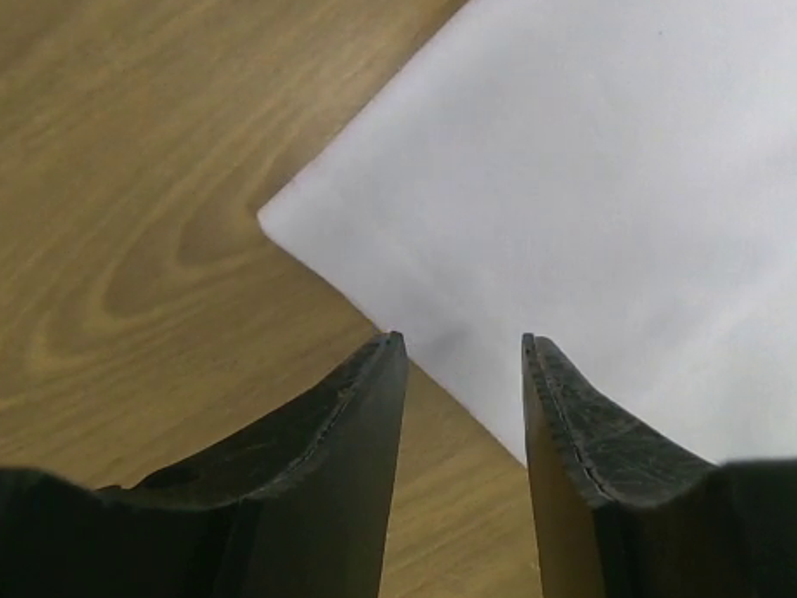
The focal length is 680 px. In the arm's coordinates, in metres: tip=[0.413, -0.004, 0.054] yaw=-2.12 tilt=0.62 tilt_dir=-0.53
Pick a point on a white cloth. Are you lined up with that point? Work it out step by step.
White cloth: at (716, 149)
Where the gripper would land if it went straight down: (468, 300)
Gap right in the picture ≈ 0.063 m
Gap up in the picture ≈ 0.039 m
Picture right, in the arm's axes = (cos(yaw), sin(yaw)) = (cos(-2.12), sin(-2.12)) = (-0.522, -0.853)
Picture up, in the arm's axes = (-sin(yaw), cos(yaw)) = (0.853, -0.522)
Move = gap right × picture right + gap up × picture up = 0.063 × (-0.522, -0.853) + 0.039 × (0.853, -0.522) = (0.000, -0.074) m
Target = tip + move = (0.413, -0.004) + (0.000, -0.074) = (0.413, -0.078) m
Length of the move = √(0.000² + (-0.074)²) = 0.074 m
Lined up (within 0.02 m)? 0.074 ≥ 0.02, so no
